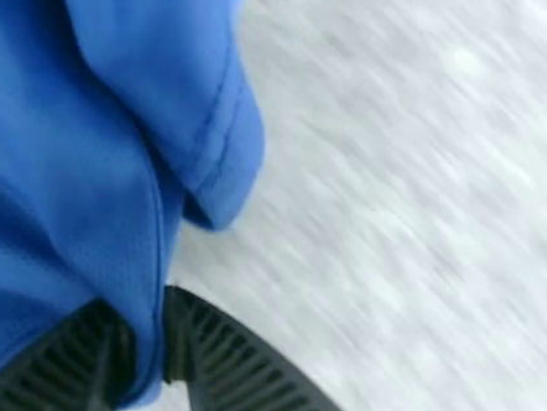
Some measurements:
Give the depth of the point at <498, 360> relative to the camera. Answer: About 184 mm.
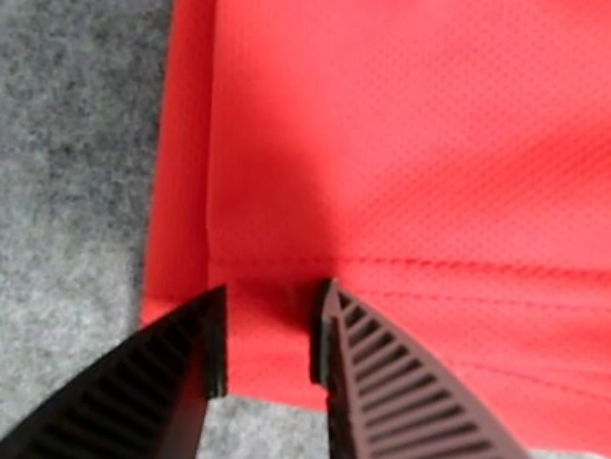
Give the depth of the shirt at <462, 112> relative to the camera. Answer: About 125 mm.
